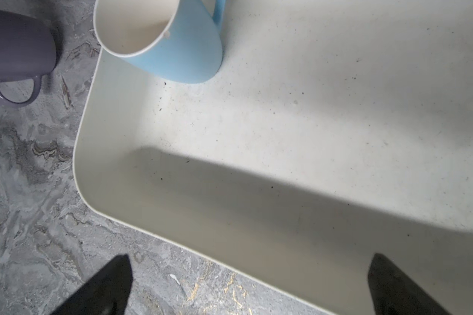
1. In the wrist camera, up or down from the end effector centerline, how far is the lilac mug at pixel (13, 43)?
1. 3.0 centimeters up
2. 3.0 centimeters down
1
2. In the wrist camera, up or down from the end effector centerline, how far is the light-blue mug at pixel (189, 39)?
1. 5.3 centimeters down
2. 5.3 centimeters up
2
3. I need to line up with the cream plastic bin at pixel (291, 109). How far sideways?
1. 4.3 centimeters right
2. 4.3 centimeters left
1
